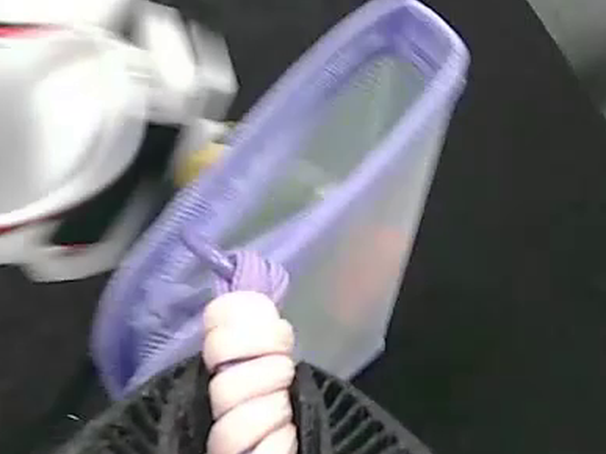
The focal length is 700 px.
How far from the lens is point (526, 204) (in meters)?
0.360

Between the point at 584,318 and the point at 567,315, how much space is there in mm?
10

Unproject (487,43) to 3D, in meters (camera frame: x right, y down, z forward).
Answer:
(0.098, -0.098, 0.383)

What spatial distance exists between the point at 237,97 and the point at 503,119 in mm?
140

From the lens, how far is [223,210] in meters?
0.165

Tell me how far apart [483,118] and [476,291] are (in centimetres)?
9.3

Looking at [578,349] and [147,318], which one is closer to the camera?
[147,318]

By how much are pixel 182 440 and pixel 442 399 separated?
0.230 meters

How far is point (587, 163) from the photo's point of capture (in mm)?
376

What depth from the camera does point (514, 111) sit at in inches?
14.77

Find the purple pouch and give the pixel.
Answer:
(323, 188)

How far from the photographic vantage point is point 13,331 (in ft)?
0.919

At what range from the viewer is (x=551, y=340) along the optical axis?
0.341 metres

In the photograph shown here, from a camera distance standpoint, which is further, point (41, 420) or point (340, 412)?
point (41, 420)

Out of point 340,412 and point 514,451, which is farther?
point 514,451

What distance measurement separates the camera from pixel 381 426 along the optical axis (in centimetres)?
10.6

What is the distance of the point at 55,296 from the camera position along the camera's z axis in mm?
290

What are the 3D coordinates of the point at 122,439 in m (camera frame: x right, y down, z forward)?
(-0.027, 0.031, 0.103)
